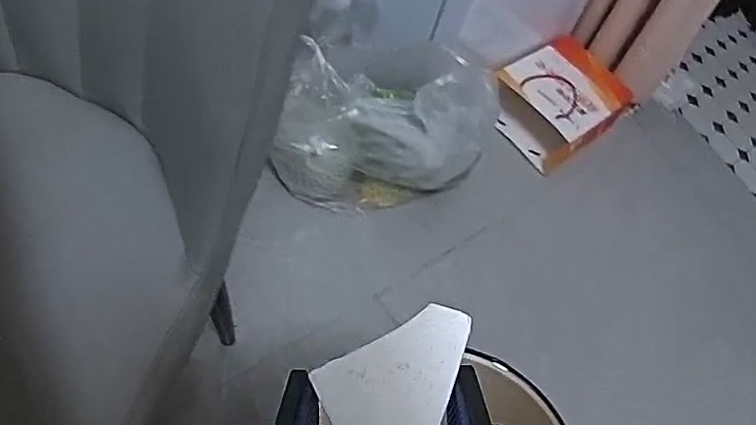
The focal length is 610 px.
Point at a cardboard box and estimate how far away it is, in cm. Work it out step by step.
Position in the image: (564, 100)
Opposite edges: (517, 59), (593, 140)
Size in the image = √((593 - 517)² + (140 - 59)²) = 111 px
Real size ≈ 21.6 cm
Depth = focal length × real size / size in the image = 610 × 21.6 / 111 = 118.7 cm
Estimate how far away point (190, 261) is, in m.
0.442
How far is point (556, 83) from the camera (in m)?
1.147
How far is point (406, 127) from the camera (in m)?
0.893
